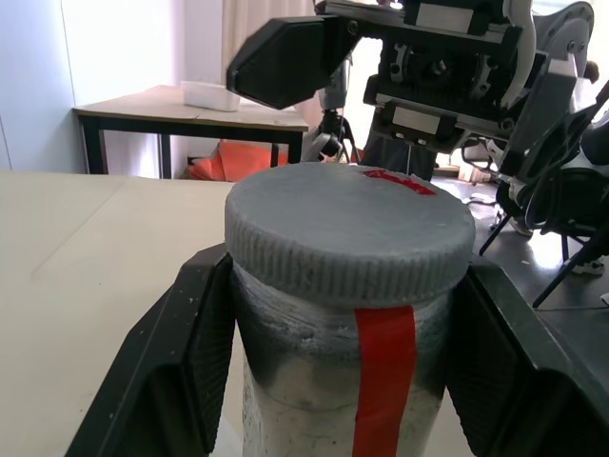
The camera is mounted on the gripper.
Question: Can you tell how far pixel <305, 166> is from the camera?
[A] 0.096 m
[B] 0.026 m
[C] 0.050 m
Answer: A

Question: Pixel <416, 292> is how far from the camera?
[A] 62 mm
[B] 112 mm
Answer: A

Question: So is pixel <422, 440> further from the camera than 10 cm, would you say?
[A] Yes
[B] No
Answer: B

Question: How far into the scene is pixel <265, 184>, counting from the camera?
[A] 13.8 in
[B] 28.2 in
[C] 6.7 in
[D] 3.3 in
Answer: D

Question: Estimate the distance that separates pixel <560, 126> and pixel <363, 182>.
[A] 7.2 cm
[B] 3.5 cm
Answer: A

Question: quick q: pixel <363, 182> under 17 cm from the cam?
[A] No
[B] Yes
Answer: B

